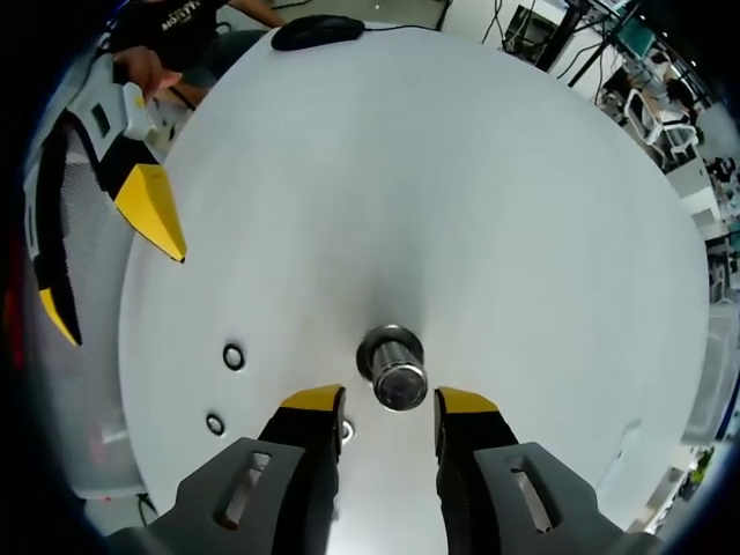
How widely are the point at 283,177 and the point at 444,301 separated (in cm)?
13.3

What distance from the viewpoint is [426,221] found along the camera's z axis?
0.147 metres

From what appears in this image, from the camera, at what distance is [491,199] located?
0.150 metres

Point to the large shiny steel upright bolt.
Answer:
[394, 370]

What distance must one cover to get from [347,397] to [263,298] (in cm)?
7.9

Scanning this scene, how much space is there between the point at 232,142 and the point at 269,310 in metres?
0.143

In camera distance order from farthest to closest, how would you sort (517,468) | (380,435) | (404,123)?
(404,123) > (380,435) > (517,468)

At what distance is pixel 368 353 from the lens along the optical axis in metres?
0.133

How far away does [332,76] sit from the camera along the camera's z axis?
0.161 meters

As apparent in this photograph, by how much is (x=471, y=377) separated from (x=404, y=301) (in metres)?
0.065

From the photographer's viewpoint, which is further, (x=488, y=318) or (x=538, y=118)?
(x=538, y=118)

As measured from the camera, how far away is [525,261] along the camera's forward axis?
14.6 cm

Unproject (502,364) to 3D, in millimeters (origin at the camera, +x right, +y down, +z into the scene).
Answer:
(81, 54, 138)

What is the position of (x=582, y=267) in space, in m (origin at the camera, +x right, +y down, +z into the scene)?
(0.164, -0.011, 0.147)

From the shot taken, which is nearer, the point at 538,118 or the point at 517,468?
the point at 517,468

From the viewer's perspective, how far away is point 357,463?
0.129m

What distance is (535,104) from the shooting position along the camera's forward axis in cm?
16.5

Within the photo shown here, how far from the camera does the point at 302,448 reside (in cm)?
6.3
